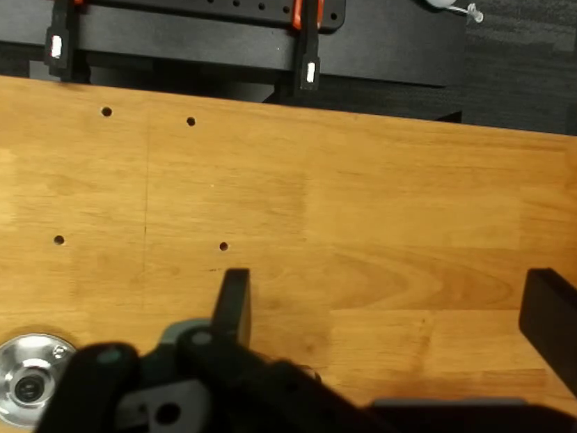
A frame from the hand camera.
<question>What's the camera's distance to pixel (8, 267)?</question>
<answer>Somewhere near 49.3cm.</answer>
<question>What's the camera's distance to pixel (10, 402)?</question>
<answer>Somewhere near 48.7cm.</answer>
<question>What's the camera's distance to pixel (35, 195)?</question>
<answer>Somewhere near 49.1cm.</answer>
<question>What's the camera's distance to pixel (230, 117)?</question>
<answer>Somewhere near 51.9cm.</answer>
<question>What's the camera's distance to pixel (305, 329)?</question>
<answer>Somewhere near 56.0cm.</answer>
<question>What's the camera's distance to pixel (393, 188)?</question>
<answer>Somewhere near 56.7cm.</answer>
